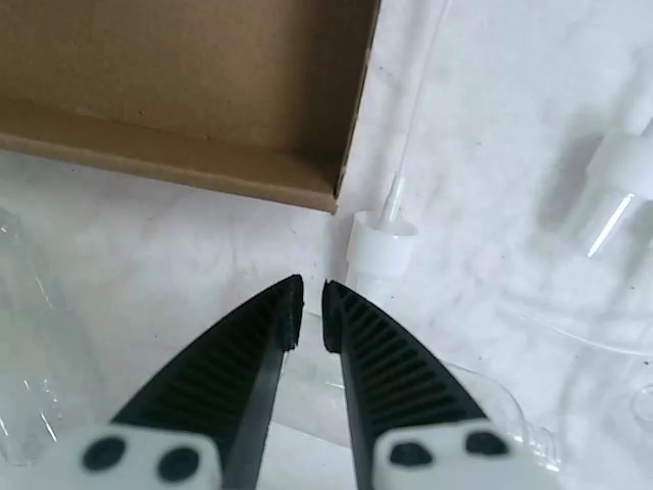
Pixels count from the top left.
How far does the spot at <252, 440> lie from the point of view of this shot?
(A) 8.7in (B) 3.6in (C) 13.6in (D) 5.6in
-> B
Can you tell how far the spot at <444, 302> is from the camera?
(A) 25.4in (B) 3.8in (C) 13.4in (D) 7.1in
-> D
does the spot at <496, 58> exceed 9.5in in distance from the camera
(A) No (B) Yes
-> A
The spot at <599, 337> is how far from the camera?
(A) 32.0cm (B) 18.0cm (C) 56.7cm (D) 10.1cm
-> B
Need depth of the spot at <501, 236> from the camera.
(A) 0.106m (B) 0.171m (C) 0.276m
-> B
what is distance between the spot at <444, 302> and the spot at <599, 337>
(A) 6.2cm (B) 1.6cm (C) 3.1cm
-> A
